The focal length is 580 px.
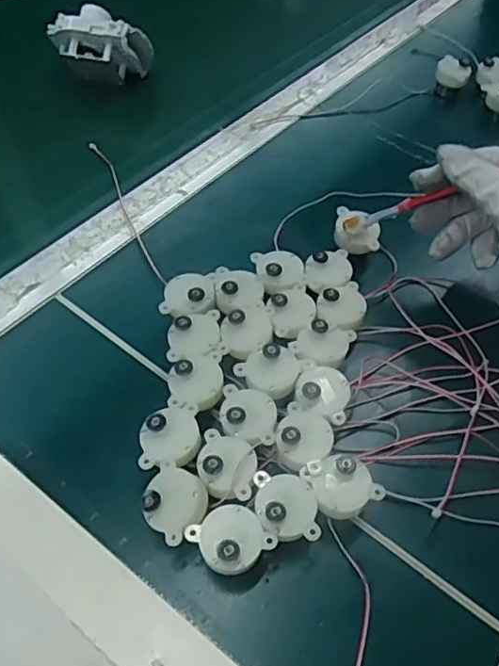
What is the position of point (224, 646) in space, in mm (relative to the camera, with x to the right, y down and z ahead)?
(-12, 154, 283)

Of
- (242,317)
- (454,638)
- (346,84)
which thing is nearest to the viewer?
(454,638)

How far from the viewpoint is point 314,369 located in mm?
347

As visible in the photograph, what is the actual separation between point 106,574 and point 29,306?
19.3cm

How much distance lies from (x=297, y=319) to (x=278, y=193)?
15.1cm

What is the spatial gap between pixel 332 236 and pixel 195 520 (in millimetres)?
225

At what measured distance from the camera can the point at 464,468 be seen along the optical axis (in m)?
0.336

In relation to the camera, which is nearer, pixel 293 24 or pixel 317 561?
pixel 317 561

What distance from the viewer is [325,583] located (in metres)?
0.299

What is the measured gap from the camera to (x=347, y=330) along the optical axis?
0.367 m

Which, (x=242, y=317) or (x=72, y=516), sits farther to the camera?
(x=242, y=317)

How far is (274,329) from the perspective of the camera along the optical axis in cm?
36.6

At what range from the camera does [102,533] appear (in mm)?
316

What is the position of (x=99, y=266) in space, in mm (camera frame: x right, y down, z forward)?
(-109, -48, 433)

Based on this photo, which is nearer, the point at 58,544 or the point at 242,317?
the point at 58,544

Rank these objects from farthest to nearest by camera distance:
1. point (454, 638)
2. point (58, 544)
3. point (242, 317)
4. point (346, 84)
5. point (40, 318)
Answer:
point (346, 84), point (40, 318), point (242, 317), point (58, 544), point (454, 638)

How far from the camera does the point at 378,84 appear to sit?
56.6cm

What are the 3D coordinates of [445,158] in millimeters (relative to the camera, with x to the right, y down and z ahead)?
(118, -104, 345)

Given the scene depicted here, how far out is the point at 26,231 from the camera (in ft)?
3.214

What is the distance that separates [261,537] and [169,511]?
0.160ft

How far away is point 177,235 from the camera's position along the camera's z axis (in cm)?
44.8

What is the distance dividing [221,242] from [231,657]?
27.8 centimetres

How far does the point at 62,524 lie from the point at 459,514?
21.9 centimetres
